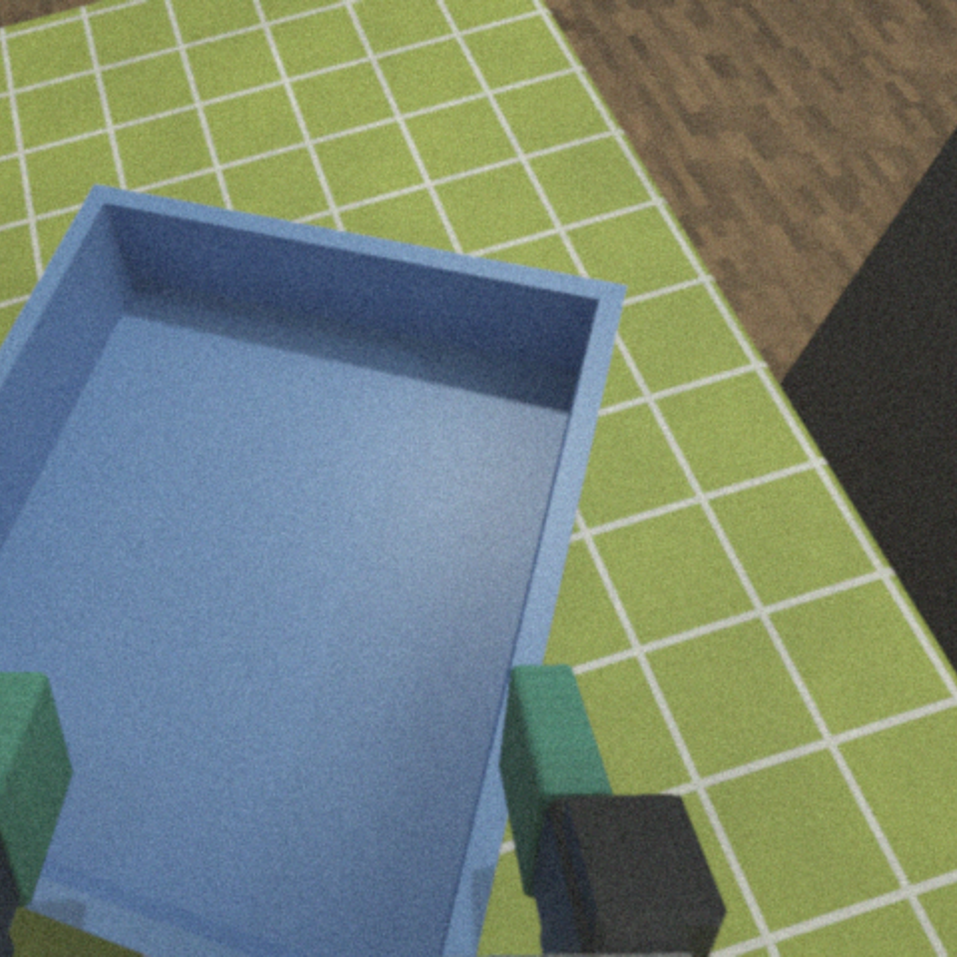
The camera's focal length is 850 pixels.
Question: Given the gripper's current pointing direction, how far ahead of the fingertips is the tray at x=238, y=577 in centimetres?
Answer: 8.2 centimeters

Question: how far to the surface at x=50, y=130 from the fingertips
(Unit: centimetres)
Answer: 25.4 centimeters

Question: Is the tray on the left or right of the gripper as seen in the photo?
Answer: left

